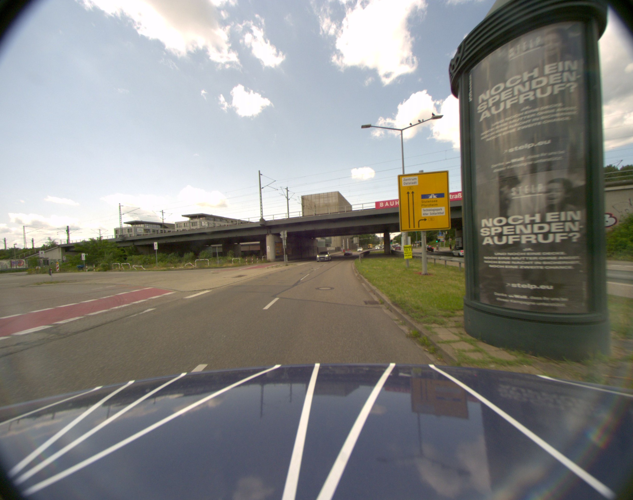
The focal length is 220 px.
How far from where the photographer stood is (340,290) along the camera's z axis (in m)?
9.17

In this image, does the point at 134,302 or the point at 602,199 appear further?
the point at 134,302

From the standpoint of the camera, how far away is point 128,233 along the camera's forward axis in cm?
5428

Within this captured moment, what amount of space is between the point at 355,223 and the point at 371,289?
25.3 meters

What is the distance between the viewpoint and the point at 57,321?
19.9 feet

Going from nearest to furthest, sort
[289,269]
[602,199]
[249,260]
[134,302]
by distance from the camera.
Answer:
[602,199] → [134,302] → [289,269] → [249,260]

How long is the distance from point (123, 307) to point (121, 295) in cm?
330

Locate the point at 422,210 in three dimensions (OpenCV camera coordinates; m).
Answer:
(5.46, -2.19, 11.60)

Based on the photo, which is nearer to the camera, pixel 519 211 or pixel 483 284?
pixel 519 211

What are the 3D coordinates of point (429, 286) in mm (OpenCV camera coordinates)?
(4442, 1335, 8838)

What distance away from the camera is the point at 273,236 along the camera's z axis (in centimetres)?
3861

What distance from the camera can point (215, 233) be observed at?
45076mm

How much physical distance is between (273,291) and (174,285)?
24.7 ft

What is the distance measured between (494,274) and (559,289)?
2.00ft

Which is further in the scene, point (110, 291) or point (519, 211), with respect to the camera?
point (110, 291)

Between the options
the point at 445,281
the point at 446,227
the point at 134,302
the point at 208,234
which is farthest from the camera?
the point at 208,234

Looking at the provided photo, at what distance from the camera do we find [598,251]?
2539mm

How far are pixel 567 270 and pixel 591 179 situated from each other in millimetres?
1092

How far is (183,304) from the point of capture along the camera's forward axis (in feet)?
24.5

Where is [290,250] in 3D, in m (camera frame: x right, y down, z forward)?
(-5.54, -0.44, 45.01)

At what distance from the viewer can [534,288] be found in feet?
8.81

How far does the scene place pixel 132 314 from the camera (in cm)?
645

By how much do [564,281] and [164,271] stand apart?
3174 cm
